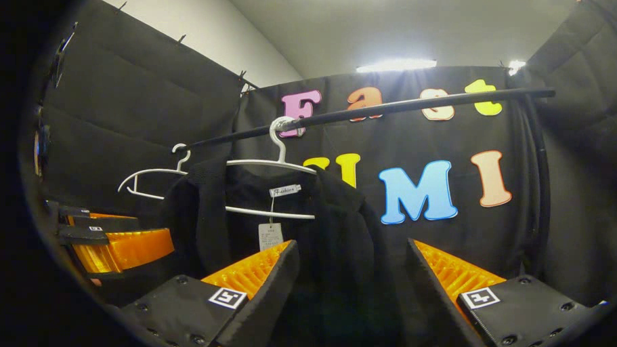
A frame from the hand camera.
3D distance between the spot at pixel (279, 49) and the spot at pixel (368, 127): 2.44 m
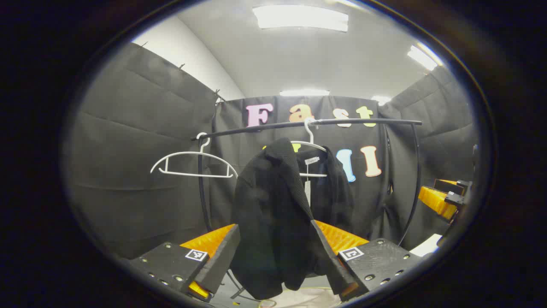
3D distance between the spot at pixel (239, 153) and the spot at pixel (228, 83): 2.12 m
